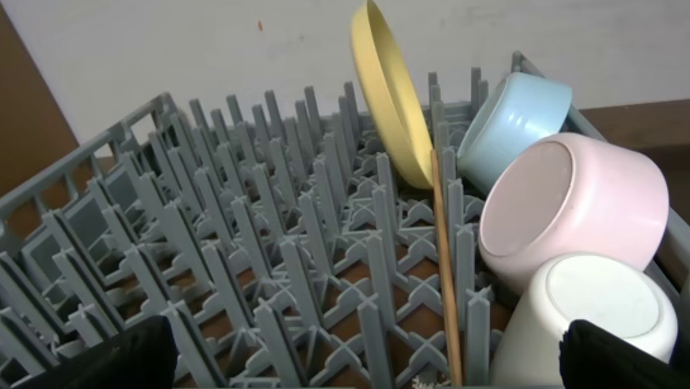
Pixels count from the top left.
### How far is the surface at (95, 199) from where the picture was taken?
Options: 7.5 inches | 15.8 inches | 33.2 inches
15.8 inches

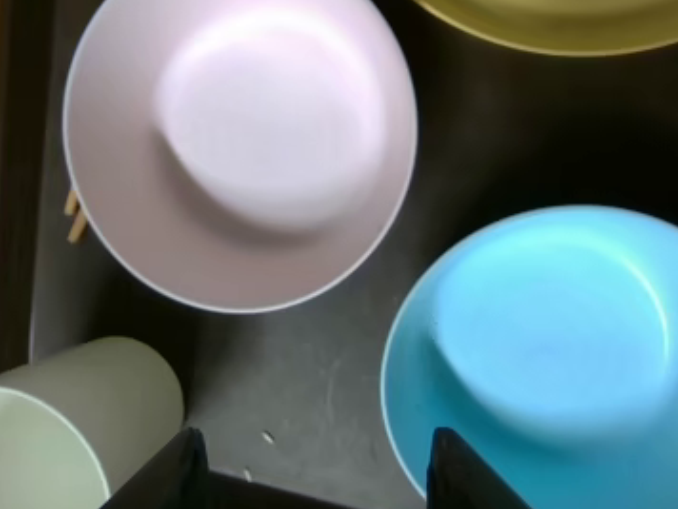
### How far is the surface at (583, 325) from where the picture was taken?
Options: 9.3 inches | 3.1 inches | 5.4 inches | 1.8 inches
9.3 inches

